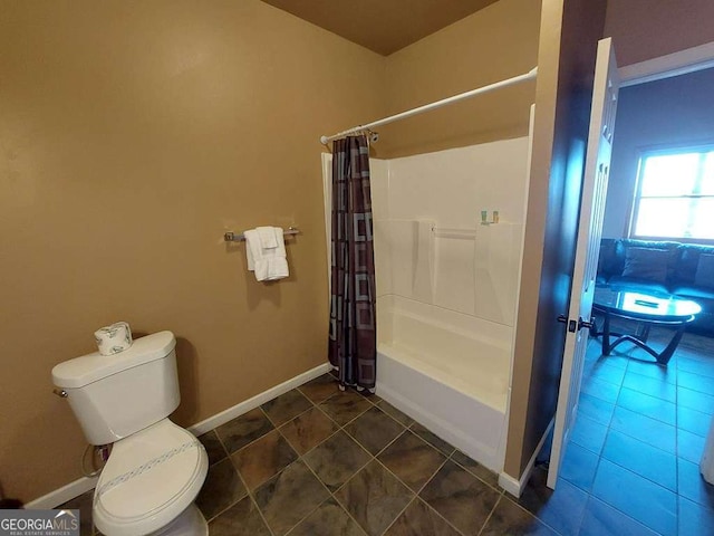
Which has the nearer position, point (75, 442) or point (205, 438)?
point (75, 442)

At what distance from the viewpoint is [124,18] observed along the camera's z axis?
1.35 meters

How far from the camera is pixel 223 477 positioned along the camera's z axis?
61.2 inches

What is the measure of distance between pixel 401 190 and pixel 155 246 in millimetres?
1762

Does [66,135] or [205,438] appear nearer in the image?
[66,135]

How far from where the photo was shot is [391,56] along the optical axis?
2.37 meters

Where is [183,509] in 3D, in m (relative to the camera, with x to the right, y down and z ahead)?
(-0.62, 0.86, 1.04)

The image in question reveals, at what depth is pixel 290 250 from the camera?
208 cm

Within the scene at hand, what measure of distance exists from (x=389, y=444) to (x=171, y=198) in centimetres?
184

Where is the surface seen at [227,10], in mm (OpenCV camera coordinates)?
(-715, -1414, 1617)

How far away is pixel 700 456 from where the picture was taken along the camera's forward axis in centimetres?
160

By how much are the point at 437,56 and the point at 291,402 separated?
268cm

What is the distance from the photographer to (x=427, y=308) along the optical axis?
94.3 inches

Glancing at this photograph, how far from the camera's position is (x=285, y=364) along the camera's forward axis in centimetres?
219

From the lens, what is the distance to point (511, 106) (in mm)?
1804

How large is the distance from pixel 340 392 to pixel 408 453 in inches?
27.4

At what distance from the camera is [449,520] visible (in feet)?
4.27

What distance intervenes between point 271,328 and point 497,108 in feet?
6.81

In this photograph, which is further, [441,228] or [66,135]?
[441,228]

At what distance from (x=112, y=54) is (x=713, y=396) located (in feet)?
13.6

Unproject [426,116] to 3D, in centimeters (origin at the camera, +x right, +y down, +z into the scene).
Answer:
(53, -115, 223)
